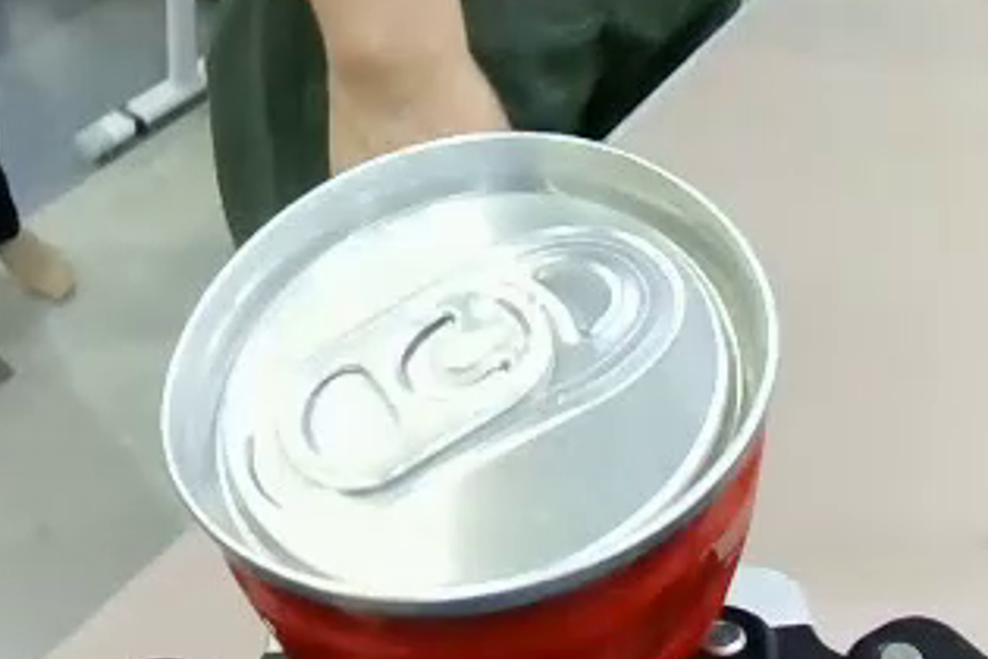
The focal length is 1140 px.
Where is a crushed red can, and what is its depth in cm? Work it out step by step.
Pixel: (465, 406)
Opposite edges: (276, 637), (774, 305)
Apparent span = sqrt((774 - 276)^2 + (637 - 305)^2) = 599 px
Real span: about 4.8 cm
Depth = focal length * real span / apparent span = 1140 * 4.8 / 599 = 9.1 cm
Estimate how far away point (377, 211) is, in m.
0.11
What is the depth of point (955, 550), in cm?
26.0
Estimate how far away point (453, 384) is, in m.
0.09
